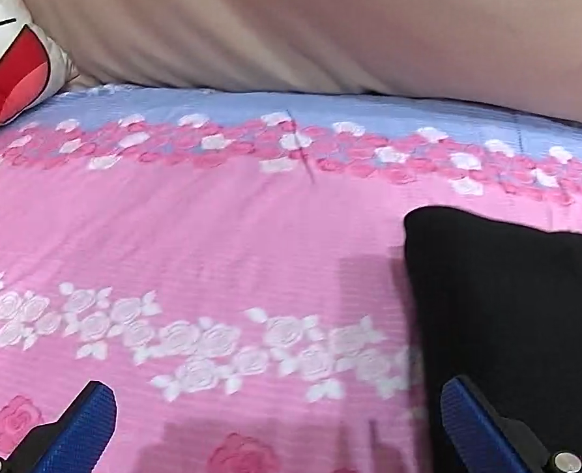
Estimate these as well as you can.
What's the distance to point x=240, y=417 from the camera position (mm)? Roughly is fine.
~196 millimetres
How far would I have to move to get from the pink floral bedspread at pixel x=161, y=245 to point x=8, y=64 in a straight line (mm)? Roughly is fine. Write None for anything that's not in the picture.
~438 millimetres
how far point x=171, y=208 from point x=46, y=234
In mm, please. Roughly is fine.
~119 millimetres
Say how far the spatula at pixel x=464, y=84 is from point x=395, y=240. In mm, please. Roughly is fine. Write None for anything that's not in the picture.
None
